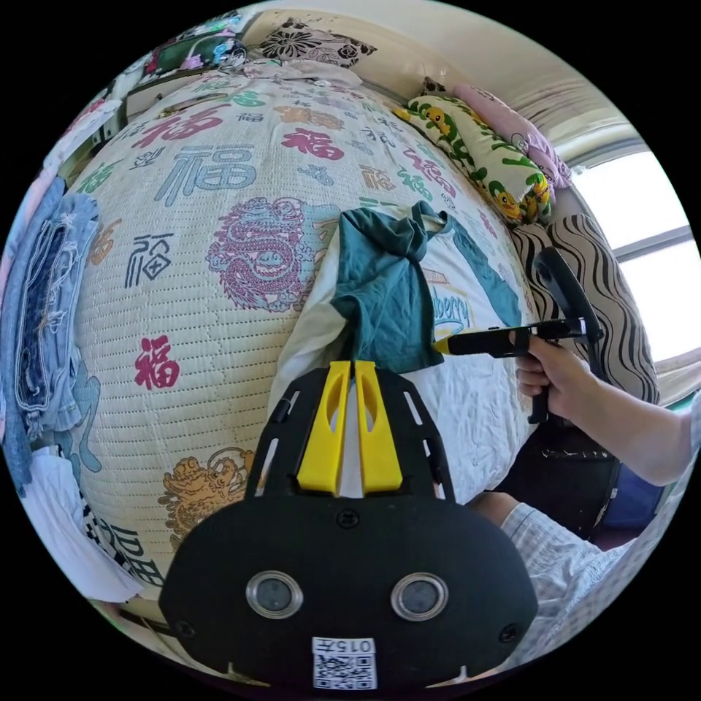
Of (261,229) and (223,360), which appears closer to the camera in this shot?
(223,360)

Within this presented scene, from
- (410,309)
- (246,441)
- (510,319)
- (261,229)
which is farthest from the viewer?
(510,319)

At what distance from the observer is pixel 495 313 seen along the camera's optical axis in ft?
1.244

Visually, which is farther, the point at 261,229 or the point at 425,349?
the point at 425,349

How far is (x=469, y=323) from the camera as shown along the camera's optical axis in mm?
314

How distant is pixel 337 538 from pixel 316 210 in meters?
0.290

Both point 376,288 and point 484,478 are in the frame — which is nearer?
point 376,288

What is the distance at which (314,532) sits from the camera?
1.64 inches

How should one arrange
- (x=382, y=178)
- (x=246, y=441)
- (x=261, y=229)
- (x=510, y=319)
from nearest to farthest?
1. (x=246, y=441)
2. (x=261, y=229)
3. (x=382, y=178)
4. (x=510, y=319)

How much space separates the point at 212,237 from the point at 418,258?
24.7 centimetres

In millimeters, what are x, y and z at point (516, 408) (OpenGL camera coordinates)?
(398, -123, -397)

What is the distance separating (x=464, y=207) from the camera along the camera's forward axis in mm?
446

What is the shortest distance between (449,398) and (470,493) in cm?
20.3

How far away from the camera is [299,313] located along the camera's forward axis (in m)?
0.187

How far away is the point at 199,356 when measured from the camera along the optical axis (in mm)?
142

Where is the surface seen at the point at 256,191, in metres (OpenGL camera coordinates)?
(-0.116, 0.199, -0.183)

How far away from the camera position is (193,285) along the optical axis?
0.144 meters

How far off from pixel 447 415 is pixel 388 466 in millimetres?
234

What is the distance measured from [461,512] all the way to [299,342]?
0.524 ft

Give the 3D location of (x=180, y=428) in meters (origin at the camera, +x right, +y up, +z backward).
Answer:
(-0.140, -0.057, -0.126)

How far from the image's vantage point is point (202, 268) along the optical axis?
0.489 ft

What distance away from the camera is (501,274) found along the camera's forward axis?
1.536 feet
